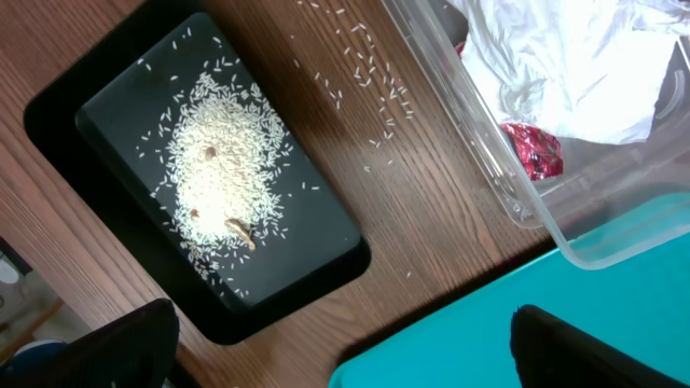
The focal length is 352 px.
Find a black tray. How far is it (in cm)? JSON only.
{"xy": [322, 243], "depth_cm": 34.1}
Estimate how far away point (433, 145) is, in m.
0.309
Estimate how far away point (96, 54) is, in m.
0.272
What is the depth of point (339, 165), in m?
0.319
